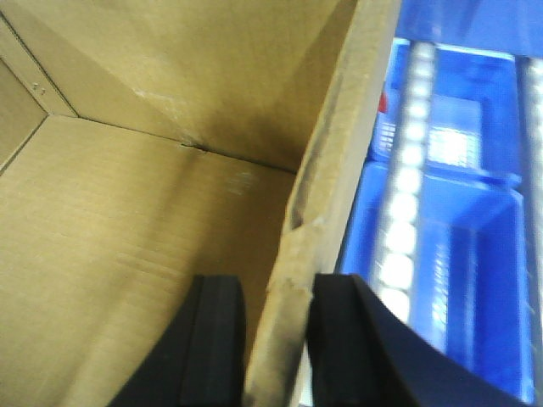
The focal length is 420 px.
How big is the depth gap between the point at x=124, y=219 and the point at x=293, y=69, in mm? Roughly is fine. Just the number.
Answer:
102
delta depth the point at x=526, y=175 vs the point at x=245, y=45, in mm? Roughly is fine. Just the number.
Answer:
302
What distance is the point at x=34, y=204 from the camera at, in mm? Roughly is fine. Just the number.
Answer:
349
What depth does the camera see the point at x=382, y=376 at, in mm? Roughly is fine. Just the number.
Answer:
74
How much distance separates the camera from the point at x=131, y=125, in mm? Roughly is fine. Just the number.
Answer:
357
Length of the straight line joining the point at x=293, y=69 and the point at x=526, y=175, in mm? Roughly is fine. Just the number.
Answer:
432
